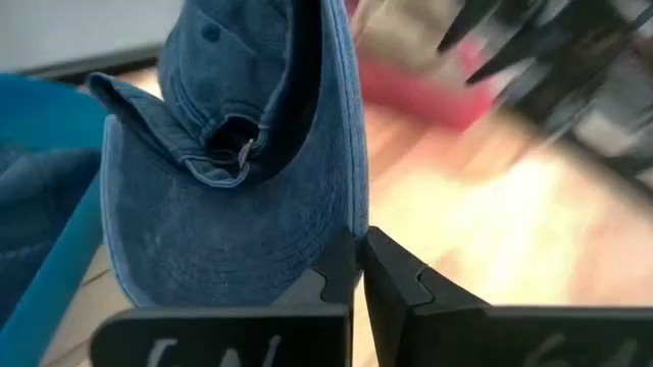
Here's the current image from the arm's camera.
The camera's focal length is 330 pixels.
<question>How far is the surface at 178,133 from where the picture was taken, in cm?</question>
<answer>It's about 17.0 cm away.</answer>
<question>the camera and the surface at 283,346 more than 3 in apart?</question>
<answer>no</answer>
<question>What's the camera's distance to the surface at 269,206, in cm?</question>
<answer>Depth: 14.7 cm.</answer>
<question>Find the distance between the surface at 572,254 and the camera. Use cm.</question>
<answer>Roughly 39.3 cm from the viewpoint.</answer>
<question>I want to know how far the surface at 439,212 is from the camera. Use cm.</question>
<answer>I'd say 37.2 cm.</answer>
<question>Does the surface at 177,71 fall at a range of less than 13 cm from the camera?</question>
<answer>no</answer>
